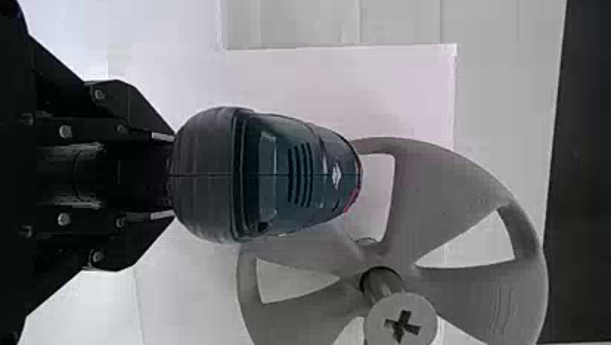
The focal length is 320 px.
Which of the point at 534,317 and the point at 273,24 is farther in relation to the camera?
the point at 273,24

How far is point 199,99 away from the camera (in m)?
0.37

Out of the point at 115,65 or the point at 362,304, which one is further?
the point at 115,65

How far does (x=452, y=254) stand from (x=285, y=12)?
34.90 inches

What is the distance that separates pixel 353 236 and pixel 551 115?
0.92 metres

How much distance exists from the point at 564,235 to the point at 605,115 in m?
0.40

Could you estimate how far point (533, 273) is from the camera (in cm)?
27.4

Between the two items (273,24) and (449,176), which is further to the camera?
(273,24)

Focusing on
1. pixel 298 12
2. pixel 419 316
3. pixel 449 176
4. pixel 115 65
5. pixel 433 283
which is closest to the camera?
pixel 419 316

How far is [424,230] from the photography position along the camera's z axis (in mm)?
282

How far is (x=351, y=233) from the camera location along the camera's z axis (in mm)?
399

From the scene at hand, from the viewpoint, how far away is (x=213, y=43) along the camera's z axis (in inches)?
32.47

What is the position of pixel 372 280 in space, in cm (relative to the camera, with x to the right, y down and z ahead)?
(6.4, 10.3, 30.3)

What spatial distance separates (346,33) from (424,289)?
79.1 cm

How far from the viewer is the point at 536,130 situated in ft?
3.16

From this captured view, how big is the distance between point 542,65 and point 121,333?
119.4cm

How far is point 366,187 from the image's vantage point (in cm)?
39.0

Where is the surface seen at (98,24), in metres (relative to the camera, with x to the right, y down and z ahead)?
(-0.231, -0.165, 0.350)

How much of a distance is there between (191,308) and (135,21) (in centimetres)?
39.3

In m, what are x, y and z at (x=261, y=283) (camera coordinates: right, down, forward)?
(-0.057, 0.145, 0.412)

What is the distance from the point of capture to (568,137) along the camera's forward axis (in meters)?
0.99

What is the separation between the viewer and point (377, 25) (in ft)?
2.98

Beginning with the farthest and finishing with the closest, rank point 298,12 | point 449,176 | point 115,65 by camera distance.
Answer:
point 298,12 > point 115,65 > point 449,176
